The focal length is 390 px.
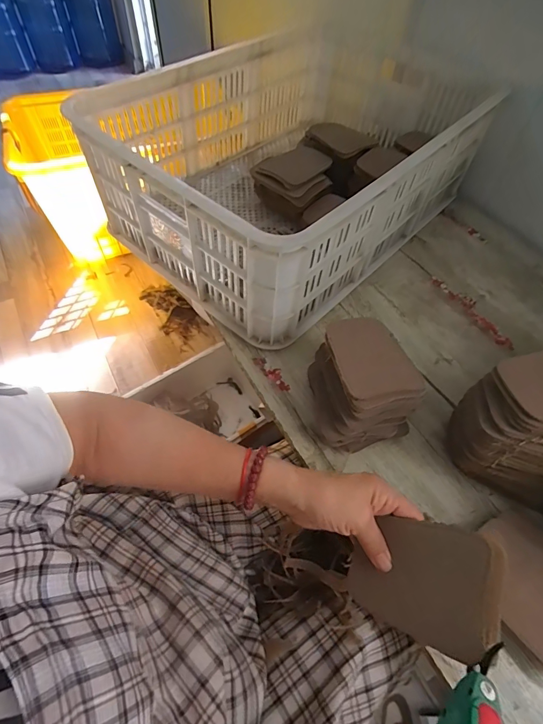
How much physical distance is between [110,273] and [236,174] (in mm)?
940

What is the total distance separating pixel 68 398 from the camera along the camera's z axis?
34.0 cm

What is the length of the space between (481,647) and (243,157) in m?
0.936

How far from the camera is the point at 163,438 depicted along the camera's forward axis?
343 mm

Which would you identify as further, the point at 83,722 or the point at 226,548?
the point at 226,548

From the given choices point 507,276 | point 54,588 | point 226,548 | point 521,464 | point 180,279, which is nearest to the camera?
point 54,588

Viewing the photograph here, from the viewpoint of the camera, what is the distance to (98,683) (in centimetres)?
19.0

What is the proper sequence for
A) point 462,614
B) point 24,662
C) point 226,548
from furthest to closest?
point 226,548
point 462,614
point 24,662

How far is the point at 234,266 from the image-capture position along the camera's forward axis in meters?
0.471

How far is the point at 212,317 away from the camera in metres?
0.595

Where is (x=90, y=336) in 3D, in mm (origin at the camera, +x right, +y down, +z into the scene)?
(-651, -92, 1388)

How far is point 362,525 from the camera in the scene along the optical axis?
33.0 centimetres

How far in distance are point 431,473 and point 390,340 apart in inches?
6.63

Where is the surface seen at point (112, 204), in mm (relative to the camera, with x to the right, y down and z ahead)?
(-260, -258, 630)

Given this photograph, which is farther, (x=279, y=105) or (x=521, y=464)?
(x=279, y=105)

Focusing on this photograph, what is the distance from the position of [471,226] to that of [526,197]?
0.173 metres

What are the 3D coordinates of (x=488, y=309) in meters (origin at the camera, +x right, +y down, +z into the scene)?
(0.357, -0.086, 0.635)

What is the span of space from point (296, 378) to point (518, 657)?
371 mm

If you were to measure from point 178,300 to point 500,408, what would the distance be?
1175mm

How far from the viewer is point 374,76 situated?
0.851 meters

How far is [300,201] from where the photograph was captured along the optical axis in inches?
25.92

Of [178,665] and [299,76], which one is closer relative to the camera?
[178,665]

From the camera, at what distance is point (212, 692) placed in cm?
28.9
